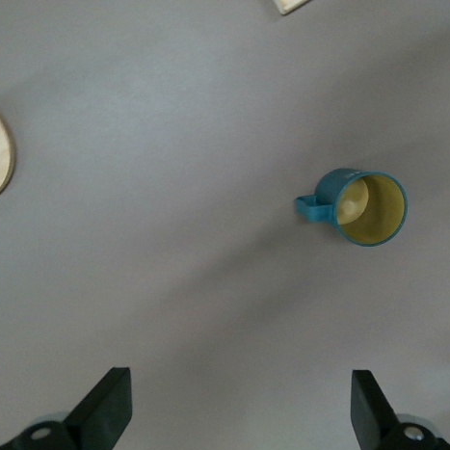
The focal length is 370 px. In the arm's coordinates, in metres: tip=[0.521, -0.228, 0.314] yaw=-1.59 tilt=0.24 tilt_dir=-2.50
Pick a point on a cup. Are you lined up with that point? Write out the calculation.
Cup: pixel (365, 207)
Going straight down, the gripper lands at: (219, 217)
Error right in the picture ≈ 0.183 m
Error up in the picture ≈ 0.007 m
Picture right, in the arm's axes = (cos(yaw), sin(yaw)) = (cos(-1.59), sin(-1.59)) = (-0.019, -1.000)
Picture up, in the arm's axes = (-sin(yaw), cos(yaw)) = (1.000, -0.019)
Move = error right × picture right + error up × picture up = 0.183 × (-0.019, -1.000) + 0.007 × (1.000, -0.019) = (0.004, -0.183) m
Goal = tip + move = (0.521, -0.228) + (0.004, -0.183) = (0.525, -0.411) m
Length of the move = √(0.004² + (-0.183)²) = 0.183 m
Lined up (within 0.02 m)? 0.183 ≥ 0.02, so no
